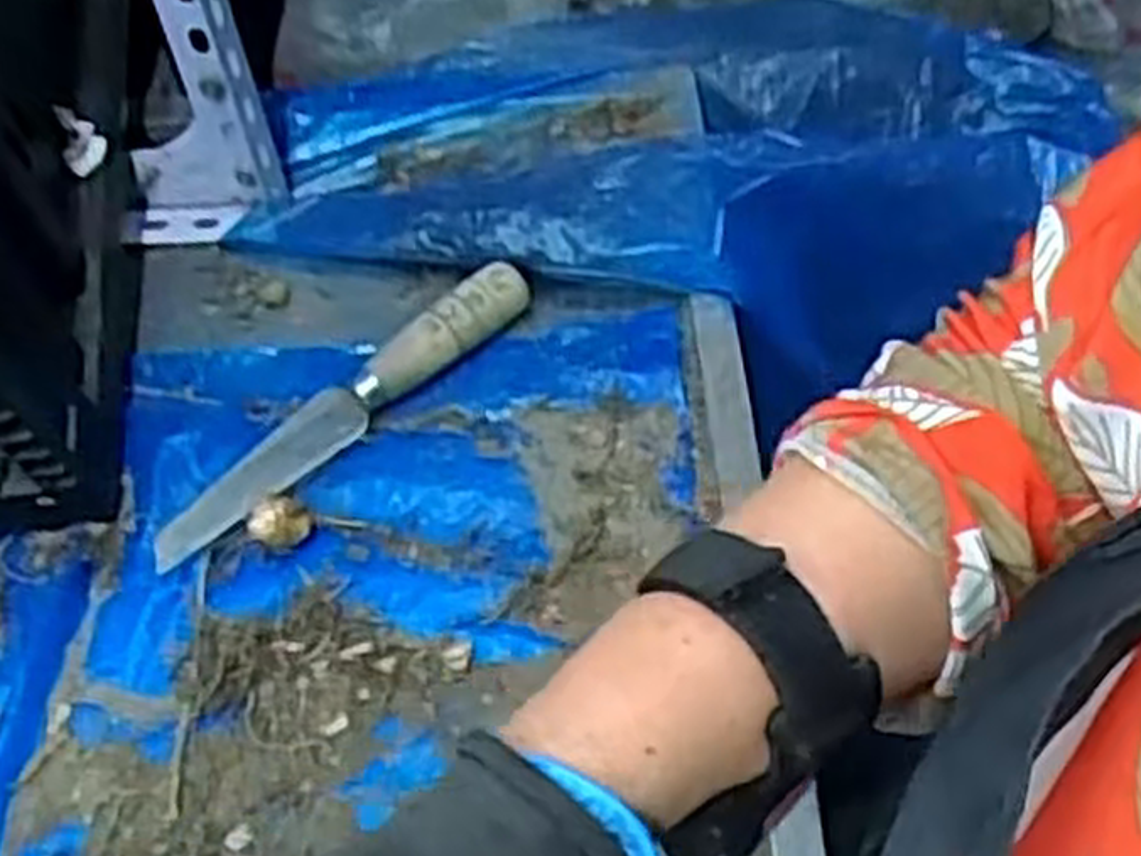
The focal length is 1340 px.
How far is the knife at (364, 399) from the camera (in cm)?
60.2
